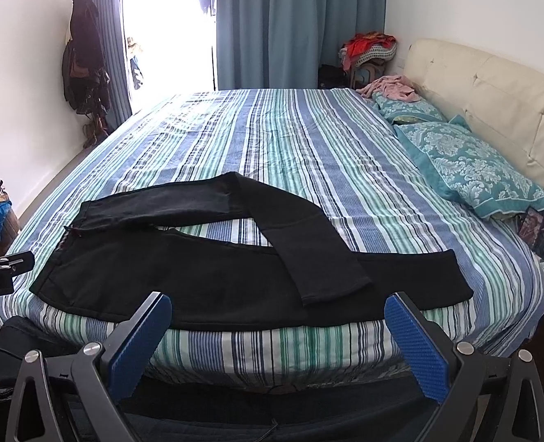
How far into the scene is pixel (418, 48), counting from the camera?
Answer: Roughly 120.8 cm from the viewpoint.
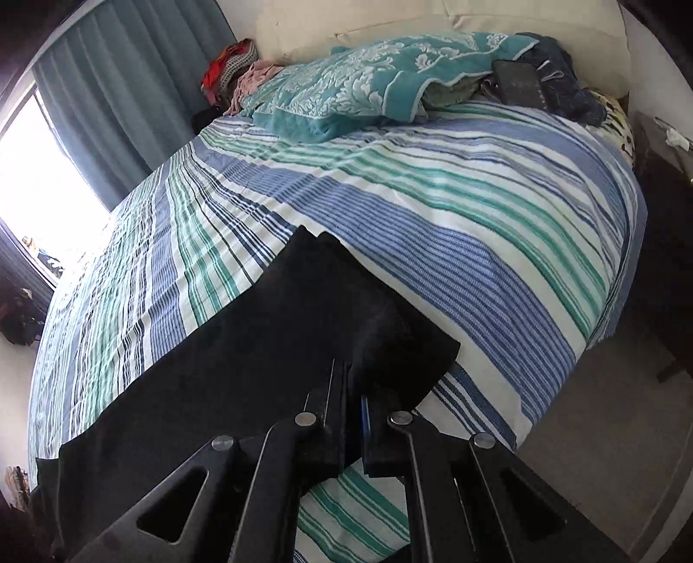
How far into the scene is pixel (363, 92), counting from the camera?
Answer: Roughly 27.0 cm from the viewpoint.
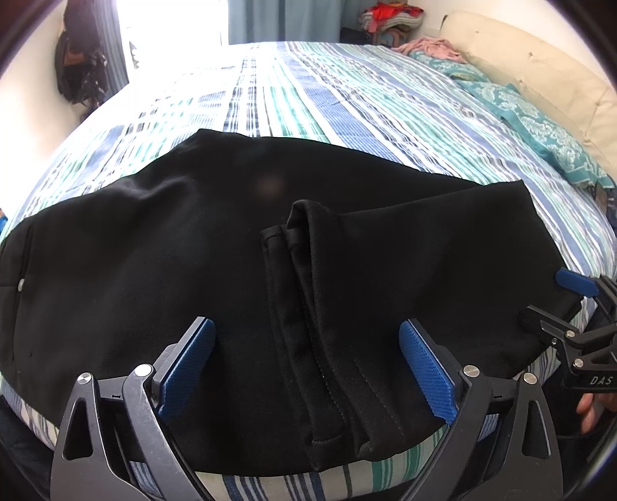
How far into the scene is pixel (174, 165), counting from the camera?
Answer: Roughly 17.0 cm from the viewpoint.
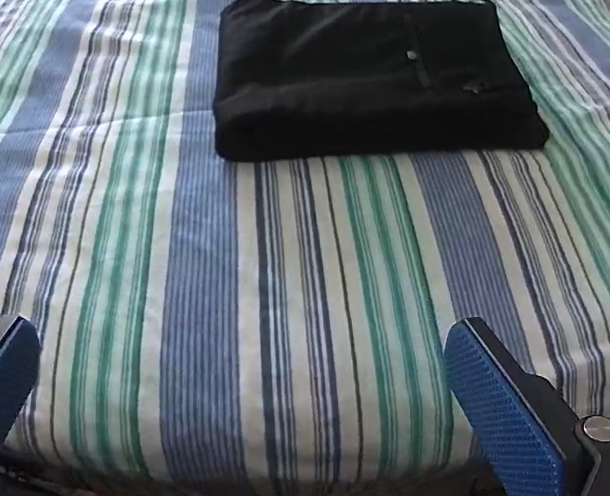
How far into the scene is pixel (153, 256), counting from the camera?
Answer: Roughly 37.8 cm from the viewpoint.
